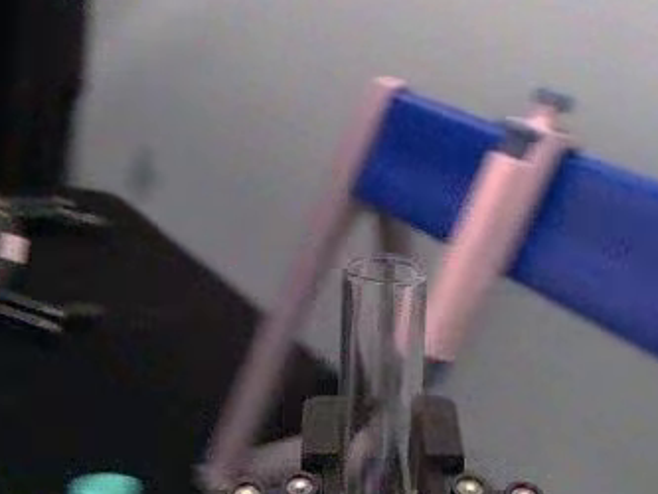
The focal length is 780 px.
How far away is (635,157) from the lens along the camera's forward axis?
0.45 metres

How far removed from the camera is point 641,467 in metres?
0.47

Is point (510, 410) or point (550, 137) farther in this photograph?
point (510, 410)

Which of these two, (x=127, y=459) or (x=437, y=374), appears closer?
(x=437, y=374)

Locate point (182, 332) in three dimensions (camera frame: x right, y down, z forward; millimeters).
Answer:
(-127, 73, 689)

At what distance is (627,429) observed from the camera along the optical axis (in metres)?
0.47

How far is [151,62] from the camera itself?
0.89 metres

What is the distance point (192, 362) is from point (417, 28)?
1.055 ft

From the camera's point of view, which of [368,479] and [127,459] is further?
[127,459]

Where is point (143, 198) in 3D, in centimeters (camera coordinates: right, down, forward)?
(-22.3, -6.0, 93.9)

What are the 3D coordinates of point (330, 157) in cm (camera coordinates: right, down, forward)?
(0.2, -7.8, 66.9)

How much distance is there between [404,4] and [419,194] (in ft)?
0.73

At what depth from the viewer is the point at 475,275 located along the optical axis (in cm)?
36.1

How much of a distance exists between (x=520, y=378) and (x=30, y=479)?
317 mm

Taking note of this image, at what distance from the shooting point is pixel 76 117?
3.494ft

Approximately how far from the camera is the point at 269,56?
0.72 meters

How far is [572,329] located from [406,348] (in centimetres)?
37.9

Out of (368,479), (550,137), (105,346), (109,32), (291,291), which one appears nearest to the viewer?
(368,479)

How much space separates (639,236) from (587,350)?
0.17m

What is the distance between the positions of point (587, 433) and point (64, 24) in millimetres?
821

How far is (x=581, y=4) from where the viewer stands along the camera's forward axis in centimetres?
46.6

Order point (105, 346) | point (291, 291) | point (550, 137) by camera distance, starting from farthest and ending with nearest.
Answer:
point (105, 346)
point (291, 291)
point (550, 137)

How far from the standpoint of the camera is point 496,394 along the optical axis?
1.799 feet
